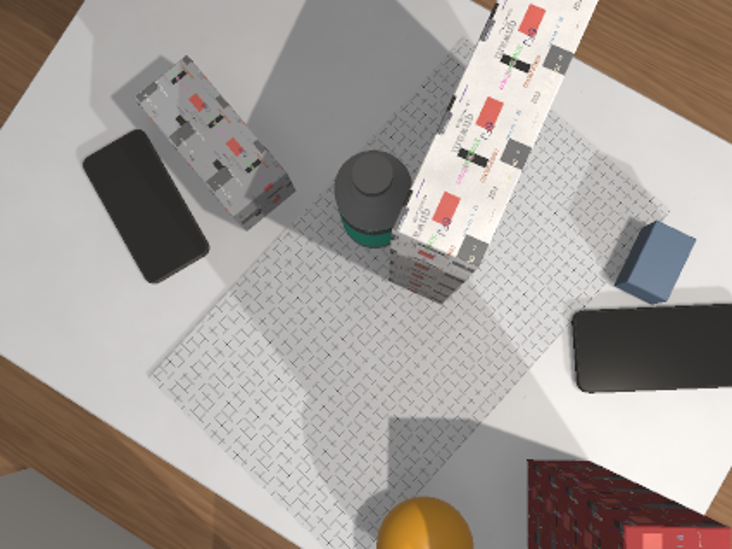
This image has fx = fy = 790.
camera depth of the phone at x=145, y=206: 74.4 cm
3D dist the bottle at x=372, y=195 to the box at x=492, y=119: 15.1 cm
the bottle at x=372, y=195 range from camera: 58.4 cm
the box at x=492, y=119 depth: 45.2 cm
viewer distance to the point at x=137, y=504: 140.5 cm
